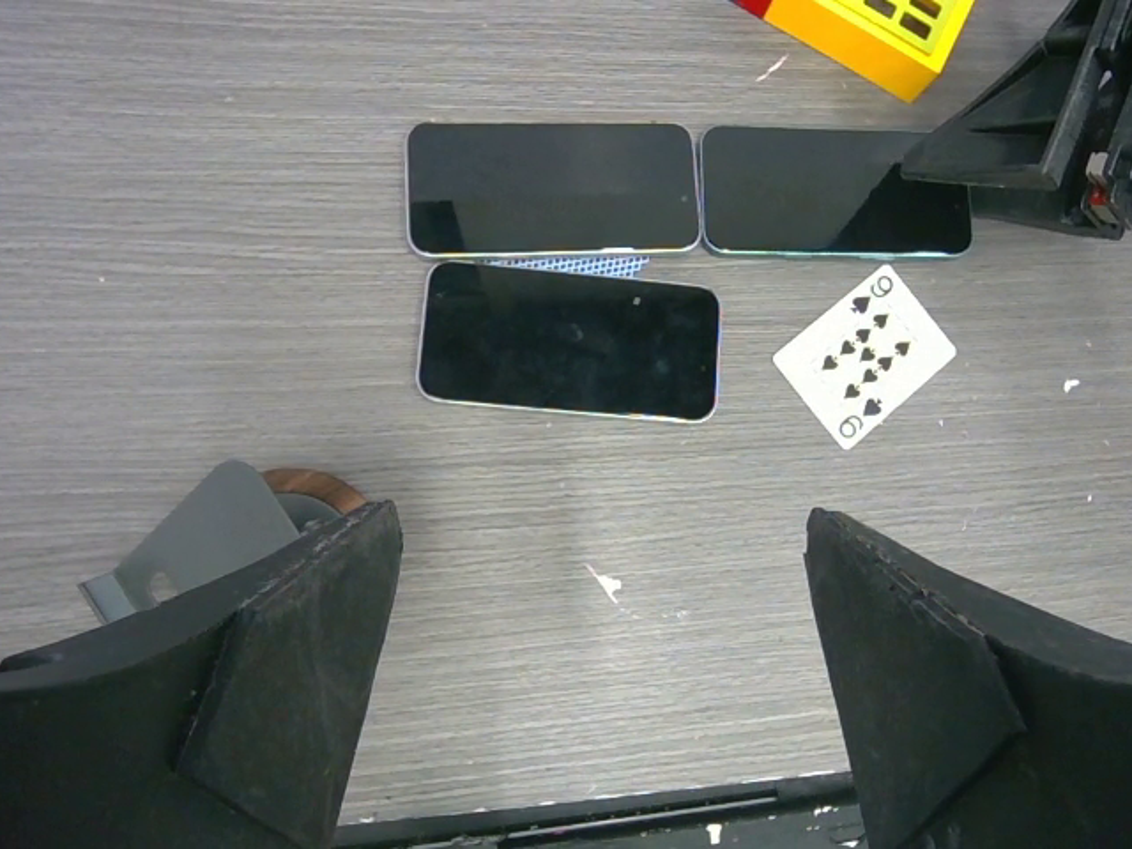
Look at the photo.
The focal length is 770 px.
Question: Suppose a caption reads 'the phone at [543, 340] appears on the right side of the yellow block at [887, 36]'. Is the caption in error?
[A] yes [B] no
Answer: A

Question: If the image is read out row by row starting from the top, is the yellow block at [887, 36] reached after the phone?
[A] no [B] yes
Answer: A

Question: If this photo were flipped vertically, which side of the yellow block at [887, 36] would the phone appear on, right or left?
[A] right [B] left
Answer: B

Question: Which half, top or bottom, does the card at [871, 349] occupy after the frame is given a three-quarter turn clockwise?
[A] bottom [B] top
Answer: B

